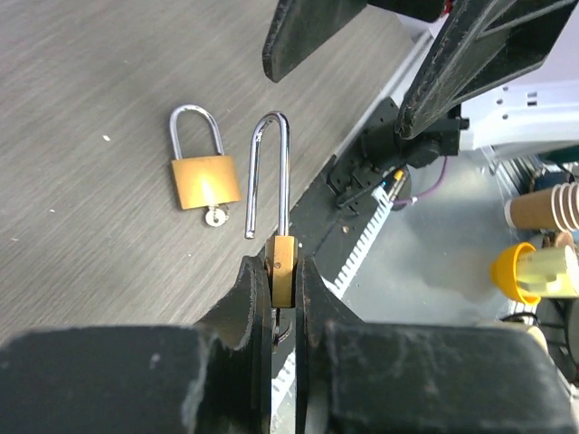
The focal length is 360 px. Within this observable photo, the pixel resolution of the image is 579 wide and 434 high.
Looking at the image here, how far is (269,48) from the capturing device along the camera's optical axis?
0.462 feet

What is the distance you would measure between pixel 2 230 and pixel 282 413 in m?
0.325

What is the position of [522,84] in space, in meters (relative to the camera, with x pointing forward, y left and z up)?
(0.369, -0.244, 0.141)

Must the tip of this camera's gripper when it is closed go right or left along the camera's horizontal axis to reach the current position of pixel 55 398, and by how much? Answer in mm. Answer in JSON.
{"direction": "left", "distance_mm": 16}

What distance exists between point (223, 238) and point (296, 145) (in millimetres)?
156

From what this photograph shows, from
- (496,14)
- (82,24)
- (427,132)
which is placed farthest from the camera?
(427,132)

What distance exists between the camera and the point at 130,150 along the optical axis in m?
0.338

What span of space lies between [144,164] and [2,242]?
13.0cm

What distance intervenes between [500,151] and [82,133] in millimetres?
747

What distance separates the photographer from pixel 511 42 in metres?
0.148

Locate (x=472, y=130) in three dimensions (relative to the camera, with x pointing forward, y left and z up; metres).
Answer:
(0.382, -0.198, 0.096)

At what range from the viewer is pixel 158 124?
1.168 ft

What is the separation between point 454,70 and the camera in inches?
4.65

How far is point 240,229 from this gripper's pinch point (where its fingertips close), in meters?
0.250

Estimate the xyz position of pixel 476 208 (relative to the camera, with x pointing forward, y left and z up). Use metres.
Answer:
(0.672, -0.354, 0.020)

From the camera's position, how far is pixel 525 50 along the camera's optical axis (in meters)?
0.147

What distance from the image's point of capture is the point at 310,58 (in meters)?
0.484

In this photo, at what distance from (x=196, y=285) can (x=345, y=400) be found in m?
0.344

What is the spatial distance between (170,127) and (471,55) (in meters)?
0.298

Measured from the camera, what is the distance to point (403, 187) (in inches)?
21.93

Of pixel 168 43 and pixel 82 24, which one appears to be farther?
pixel 168 43

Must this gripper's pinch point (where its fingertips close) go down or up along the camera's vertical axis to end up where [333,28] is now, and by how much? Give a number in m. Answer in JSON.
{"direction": "up", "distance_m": 0.106}

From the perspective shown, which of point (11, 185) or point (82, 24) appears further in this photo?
point (82, 24)

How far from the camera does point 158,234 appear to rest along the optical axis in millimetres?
344

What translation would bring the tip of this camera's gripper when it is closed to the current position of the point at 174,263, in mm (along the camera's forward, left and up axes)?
(199, 111, -26)

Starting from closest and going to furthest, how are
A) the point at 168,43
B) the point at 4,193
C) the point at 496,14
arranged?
the point at 496,14, the point at 4,193, the point at 168,43

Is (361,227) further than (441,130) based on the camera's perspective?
Yes
